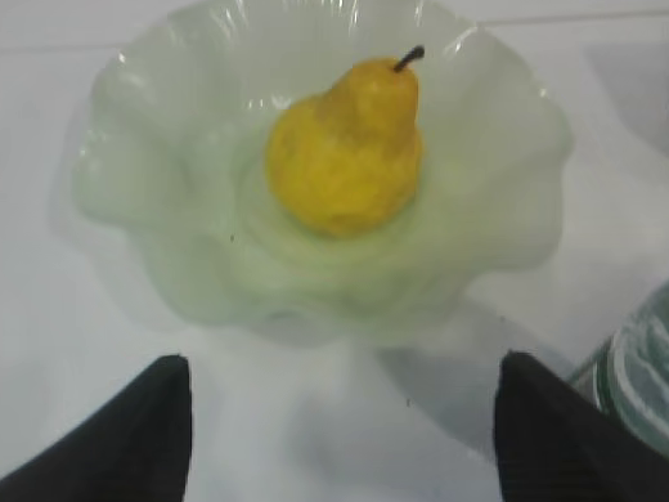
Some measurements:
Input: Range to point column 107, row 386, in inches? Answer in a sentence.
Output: Relative to the camera, point column 107, row 386 sits at a depth of 10.4 inches.
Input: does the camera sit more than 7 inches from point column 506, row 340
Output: yes
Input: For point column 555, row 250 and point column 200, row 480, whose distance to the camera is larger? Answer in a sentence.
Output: Checking point column 555, row 250 against point column 200, row 480, the farther from the camera turns out to be point column 555, row 250.
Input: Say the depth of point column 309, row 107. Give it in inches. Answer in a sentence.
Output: The image puts point column 309, row 107 at a depth of 10.7 inches.
